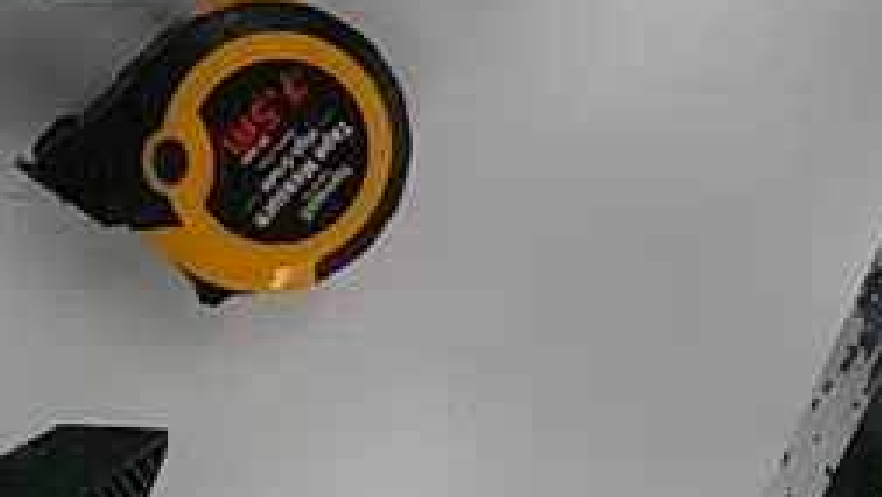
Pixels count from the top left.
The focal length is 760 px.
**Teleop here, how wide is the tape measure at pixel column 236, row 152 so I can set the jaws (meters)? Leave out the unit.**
0.072

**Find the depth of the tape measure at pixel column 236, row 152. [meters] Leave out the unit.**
0.183

